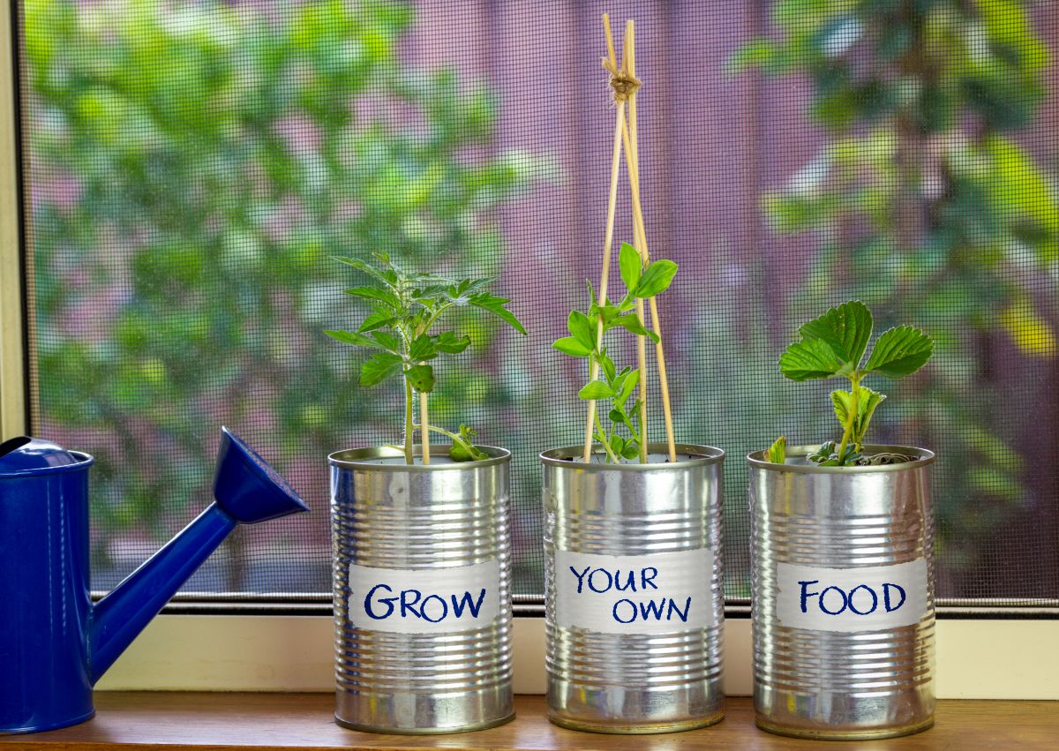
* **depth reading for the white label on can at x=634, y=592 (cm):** 72
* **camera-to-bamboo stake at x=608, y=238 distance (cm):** 74
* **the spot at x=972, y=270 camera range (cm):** 77
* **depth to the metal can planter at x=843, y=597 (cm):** 70
